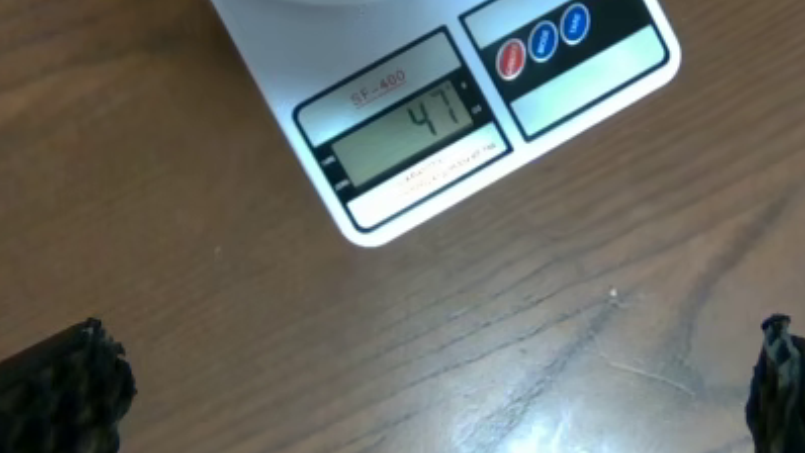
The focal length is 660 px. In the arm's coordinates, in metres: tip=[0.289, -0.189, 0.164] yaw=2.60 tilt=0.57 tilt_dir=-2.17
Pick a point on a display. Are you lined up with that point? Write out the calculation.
Display: pixel (431, 116)
Going straight down, the gripper lands at: (427, 271)
Gap right in the picture ~ 0.001 m
Gap up in the picture ~ 0.060 m
Picture right, in the arm's axes = (cos(yaw), sin(yaw)) = (cos(2.60), sin(2.60)) = (-0.857, 0.516)
Picture up, in the arm's axes = (-sin(yaw), cos(yaw)) = (-0.516, -0.857)
Move = gap right * picture right + gap up * picture up = 0.001 * (-0.857, 0.516) + 0.060 * (-0.516, -0.857) = (-0.032, -0.051) m
Goal = tip + move = (0.289, -0.189) + (-0.032, -0.051) = (0.257, -0.240) m
Length of the move = sqrt((-0.032)**2 + (-0.051)**2) = 0.060 m
Lined up (within 0.02 m)? 0.060 >= 0.02, so no
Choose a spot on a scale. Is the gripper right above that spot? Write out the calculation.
Scale: pixel (450, 29)
Going straight down, the gripper lands at: (427, 271)
Gap right in the picture ~ 0.007 m
Gap up in the picture ~ 0.093 m
Picture right, in the arm's axes = (cos(yaw), sin(yaw)) = (cos(2.60), sin(2.60)) = (-0.857, 0.516)
Picture up, in the arm's axes = (-sin(yaw), cos(yaw)) = (-0.516, -0.857)
Move = gap right * picture right + gap up * picture up = 0.007 * (-0.857, 0.516) + 0.093 * (-0.516, -0.857) = (-0.054, -0.076) m
Goal = tip + move = (0.289, -0.189) + (-0.054, -0.076) = (0.235, -0.265) m
Length of the move = sqrt((-0.054)**2 + (-0.076)**2) = 0.093 m
Lined up (within 0.02 m)? 0.093 >= 0.02, so no
